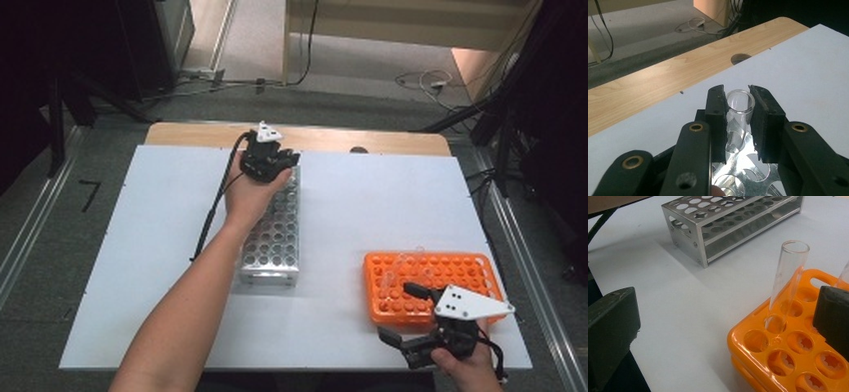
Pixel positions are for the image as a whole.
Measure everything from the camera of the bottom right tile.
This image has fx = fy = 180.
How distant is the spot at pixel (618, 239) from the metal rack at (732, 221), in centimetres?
25.4 cm
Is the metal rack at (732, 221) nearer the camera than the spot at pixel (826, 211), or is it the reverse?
the metal rack at (732, 221)
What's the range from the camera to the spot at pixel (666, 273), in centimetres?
27.7 cm
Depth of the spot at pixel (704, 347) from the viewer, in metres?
0.188 m
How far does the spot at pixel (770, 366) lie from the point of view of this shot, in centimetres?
12.5 cm
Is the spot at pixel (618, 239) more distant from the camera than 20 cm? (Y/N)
Y
